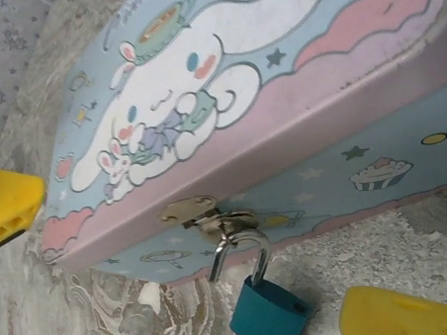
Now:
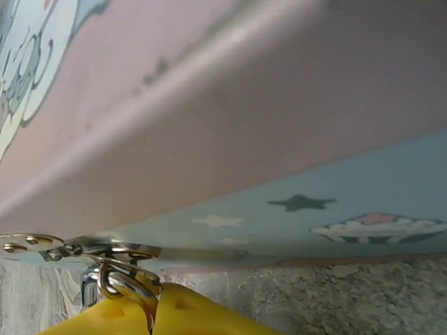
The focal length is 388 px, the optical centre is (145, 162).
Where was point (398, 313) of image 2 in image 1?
[379, 275]
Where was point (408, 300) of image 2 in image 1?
[384, 267]
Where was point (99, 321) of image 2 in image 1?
moved
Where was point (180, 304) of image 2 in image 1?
on the gripper
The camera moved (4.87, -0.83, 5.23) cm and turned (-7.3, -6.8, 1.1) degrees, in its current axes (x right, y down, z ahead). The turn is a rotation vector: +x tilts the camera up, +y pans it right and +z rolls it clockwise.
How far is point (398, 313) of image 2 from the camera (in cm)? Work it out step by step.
Match in image 1: (379, 275)
Lens distortion: small
With the camera's turn undone = (379, 275) rotated by (7.3, 6.8, -1.1) degrees = (441, 225)
Disparity in y = 225 - 313 = -88 px
Pixels from centre = 225 - 162 = 63 px
Depth = (focal length * move down - pixels from centre * move ahead) / disparity = (388 * (-0.83) - 63 * 5.23) / (-88) = (-322.04 - 329.49) / (-88) = -651.53 / (-88) = 7.4 cm
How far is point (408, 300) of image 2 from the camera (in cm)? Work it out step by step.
Match in image 1: (384, 267)
Lens distortion: small
With the camera's turn undone = (384, 267) rotated by (7.3, 6.8, -1.1) degrees = (447, 217)
Disparity in y = 217 - 300 = -83 px
Pixels from centre = 217 - 162 = 55 px
Depth = (focal length * move down - pixels from centre * move ahead) / disparity = (388 * (-0.83) - 55 * 5.23) / (-83) = (-322.04 - 287.65) / (-83) = -609.69 / (-83) = 7.3 cm
